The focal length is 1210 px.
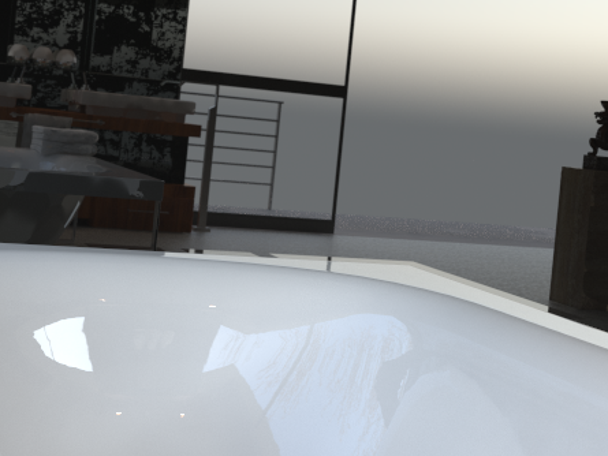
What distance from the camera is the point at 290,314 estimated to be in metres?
2.41

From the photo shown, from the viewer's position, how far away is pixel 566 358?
6.15 ft

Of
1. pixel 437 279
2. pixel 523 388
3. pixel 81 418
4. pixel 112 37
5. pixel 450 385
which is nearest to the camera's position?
pixel 523 388

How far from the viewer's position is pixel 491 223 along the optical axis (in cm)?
416

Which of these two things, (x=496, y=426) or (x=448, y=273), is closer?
(x=496, y=426)

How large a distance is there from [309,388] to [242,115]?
161 centimetres

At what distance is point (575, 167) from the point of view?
14.0ft

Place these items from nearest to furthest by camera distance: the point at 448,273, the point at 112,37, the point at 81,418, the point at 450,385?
1. the point at 450,385
2. the point at 81,418
3. the point at 112,37
4. the point at 448,273

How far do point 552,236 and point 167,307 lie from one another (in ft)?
7.20

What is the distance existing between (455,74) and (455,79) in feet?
0.06

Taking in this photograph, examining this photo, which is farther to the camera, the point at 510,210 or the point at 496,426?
the point at 510,210

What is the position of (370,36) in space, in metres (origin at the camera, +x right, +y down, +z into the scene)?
(0.22, -0.63, 3.93)

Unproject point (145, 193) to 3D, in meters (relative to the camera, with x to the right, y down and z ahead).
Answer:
(-0.49, -0.11, 3.73)

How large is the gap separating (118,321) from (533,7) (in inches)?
91.4

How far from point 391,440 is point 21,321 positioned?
2.31ft

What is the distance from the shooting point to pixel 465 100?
4074 mm

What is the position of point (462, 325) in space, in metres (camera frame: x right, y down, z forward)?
(0.28, 0.17, 2.16)

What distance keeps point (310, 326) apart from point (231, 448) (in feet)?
0.90

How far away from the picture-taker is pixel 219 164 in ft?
12.5

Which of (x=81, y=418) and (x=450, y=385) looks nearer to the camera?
(x=450, y=385)

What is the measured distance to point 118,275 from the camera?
2.37 meters

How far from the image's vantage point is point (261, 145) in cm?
384

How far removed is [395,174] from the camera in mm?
4016
